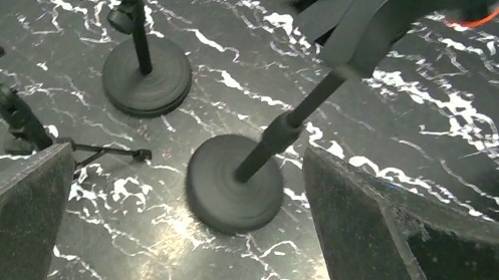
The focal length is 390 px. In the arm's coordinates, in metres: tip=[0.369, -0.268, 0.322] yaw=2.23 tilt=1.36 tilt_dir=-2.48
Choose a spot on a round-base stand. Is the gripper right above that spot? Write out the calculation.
Round-base stand: at (232, 208)
Going straight down, the gripper lands at: (182, 257)
Offset right in the image ≈ 0.052 m
Offset up in the image ≈ 0.048 m
Image right, in the arm's axes = (cos(yaw), sin(yaw)) = (cos(2.23), sin(2.23)) = (-0.612, 0.790)
Image up, in the arm's axes = (-sin(yaw), cos(yaw)) = (-0.790, -0.612)
Move = offset right · image right + offset up · image up = 0.052 · (-0.612, 0.790) + 0.048 · (-0.790, -0.612) = (-0.070, 0.012) m
Goal = tip + move = (0.369, -0.268) + (-0.070, 0.012) = (0.299, -0.256) m
Distance to move = √((-0.070)² + 0.012²) = 0.071 m
Lined up (within 0.02 m)? 0.071 ≥ 0.02, so no
